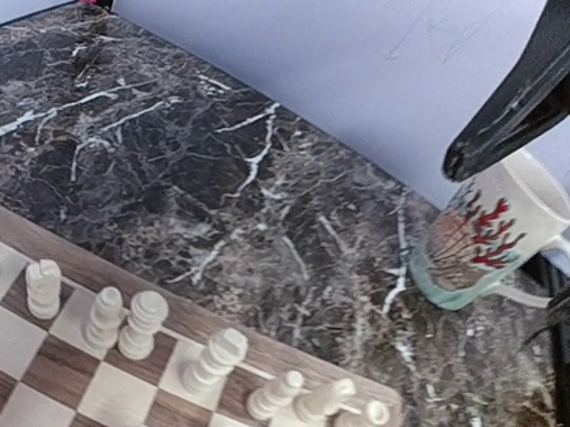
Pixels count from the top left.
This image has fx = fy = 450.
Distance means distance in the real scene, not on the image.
[INFO] straight-line distance the spot at x=564, y=150 to the spot at x=313, y=372: 45.0 cm
[INFO] the spot at x=200, y=212 depth from viewpoint: 33.8 cm
[INFO] farther item, the spot at x=313, y=372 vs the spot at x=211, y=73: the spot at x=211, y=73
[INFO] the spot at x=547, y=363 vs the spot at x=564, y=150 farther: the spot at x=564, y=150
[INFO] camera range gap the spot at x=454, y=129 over the spot at x=255, y=174: 12.6 cm
